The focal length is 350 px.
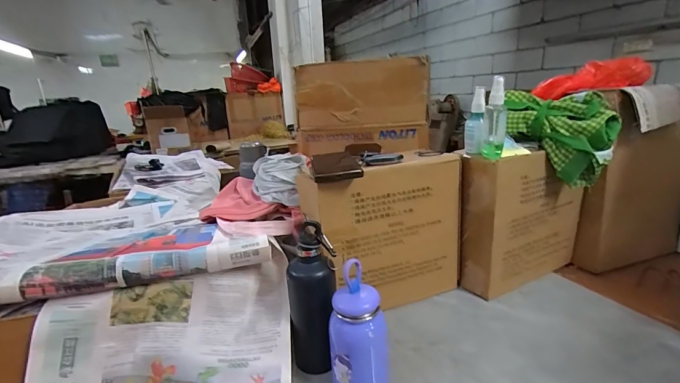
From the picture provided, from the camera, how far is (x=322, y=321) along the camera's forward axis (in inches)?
19.72

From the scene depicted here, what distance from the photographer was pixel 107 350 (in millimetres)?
485

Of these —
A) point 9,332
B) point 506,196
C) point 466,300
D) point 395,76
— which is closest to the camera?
point 9,332

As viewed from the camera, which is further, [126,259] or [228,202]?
[228,202]

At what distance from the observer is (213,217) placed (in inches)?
26.83

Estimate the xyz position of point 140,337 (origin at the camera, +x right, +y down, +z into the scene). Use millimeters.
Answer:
(-293, 214, 508)

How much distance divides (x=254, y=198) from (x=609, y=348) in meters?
0.670

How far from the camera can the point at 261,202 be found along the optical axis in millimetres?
715

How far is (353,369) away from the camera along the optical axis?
0.441 meters

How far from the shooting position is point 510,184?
0.617m

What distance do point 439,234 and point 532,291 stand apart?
0.226 m

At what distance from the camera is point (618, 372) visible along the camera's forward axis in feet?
1.614

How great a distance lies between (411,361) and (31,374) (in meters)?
0.517

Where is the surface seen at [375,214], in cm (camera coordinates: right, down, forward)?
(6.3, 4.0, 60.4)

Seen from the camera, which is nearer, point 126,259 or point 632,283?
point 126,259

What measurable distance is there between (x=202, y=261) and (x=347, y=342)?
0.762ft

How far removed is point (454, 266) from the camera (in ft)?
2.307

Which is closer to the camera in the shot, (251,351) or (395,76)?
(251,351)

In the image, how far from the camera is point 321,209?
1.848 feet

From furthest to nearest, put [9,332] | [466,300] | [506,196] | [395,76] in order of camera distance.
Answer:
[395,76]
[466,300]
[506,196]
[9,332]

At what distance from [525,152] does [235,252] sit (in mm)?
537

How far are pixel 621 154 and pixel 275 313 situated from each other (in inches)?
30.03

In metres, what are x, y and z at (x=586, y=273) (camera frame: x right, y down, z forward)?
(0.557, 0.186, 0.782)
